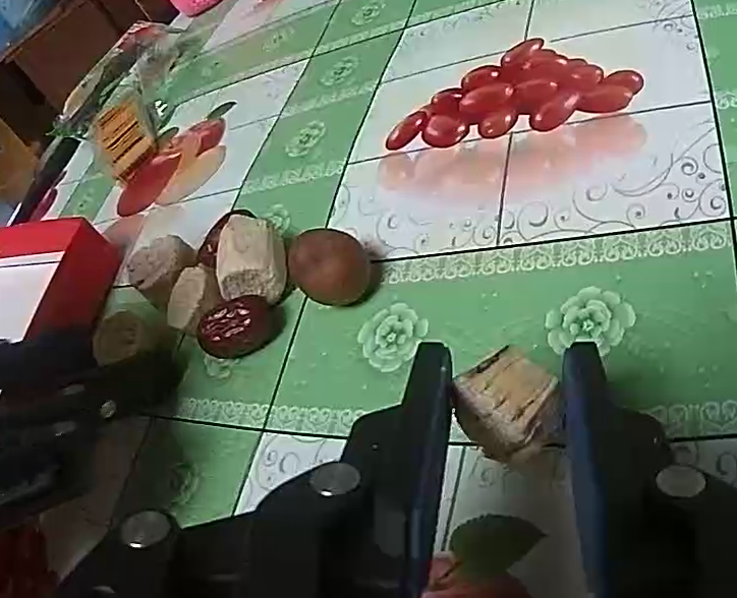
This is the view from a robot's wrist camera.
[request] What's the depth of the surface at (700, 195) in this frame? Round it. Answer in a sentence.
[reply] It's roughly 15 cm from the lens.
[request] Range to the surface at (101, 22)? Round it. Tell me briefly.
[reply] 132 cm or so.
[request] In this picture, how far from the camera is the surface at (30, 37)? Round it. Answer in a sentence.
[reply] It's about 138 cm away.
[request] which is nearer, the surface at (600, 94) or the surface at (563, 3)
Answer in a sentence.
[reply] The surface at (600, 94) is closest.
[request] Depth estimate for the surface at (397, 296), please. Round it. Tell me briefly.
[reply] Approximately 19 cm.
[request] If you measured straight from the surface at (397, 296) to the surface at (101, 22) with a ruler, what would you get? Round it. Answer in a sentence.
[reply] I get 146 cm.
